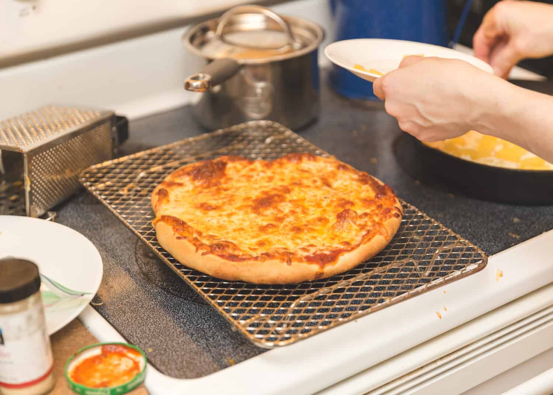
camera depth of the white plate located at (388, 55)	43.9 in
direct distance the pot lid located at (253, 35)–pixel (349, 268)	19.6 in
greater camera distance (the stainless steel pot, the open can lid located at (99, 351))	the stainless steel pot
